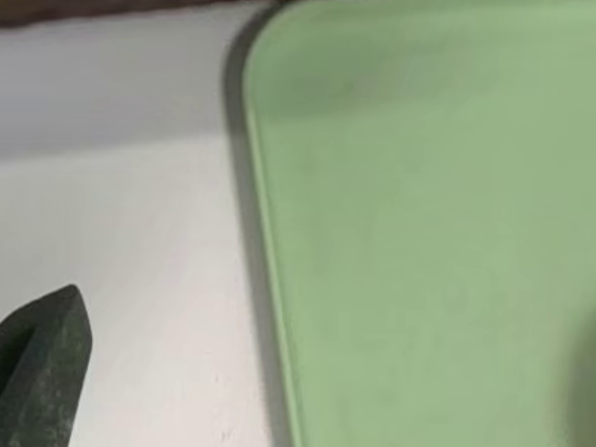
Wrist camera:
Tell me the distance from the viewpoint to the spot at pixel 406,340. No need to be exact. 0.34 meters
Work out how far the spot at pixel 504,45 is from the spot at pixel 223,40. No need to be exact. 0.11 meters
Depth reading at the spot at pixel 422,423? No need to be exact. 0.34 meters
need distance the spot at pixel 590,379 to the spot at pixel 240,260
No need to be exact. 0.14 meters
How far from the camera would you say the spot at pixel 223,40 is? No need to be exact. 0.37 meters
I'd like the distance from the camera to the spot at pixel 590,379. No need to be exact. 0.34 meters
does the spot at pixel 504,45 sit further than 0.2 meters away from the lens
(yes/no) yes
